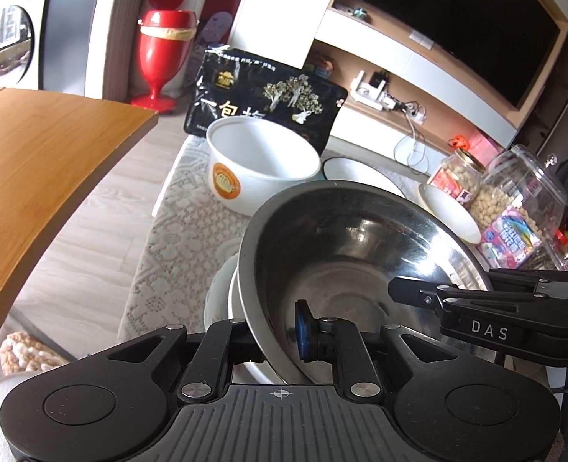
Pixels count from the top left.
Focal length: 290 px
- How far is point (192, 46) beyond point (116, 35) as seen from the camera, in meters?
- ~0.61 m.
- Which one's nearer, point (357, 11) or point (183, 226)?
- Point (183, 226).
- Tell me if point (217, 14) is nearer to the camera than 2 m.
- Yes.
- I need to know which is nearer the camera, point (290, 62) or point (356, 266).
- Point (356, 266).
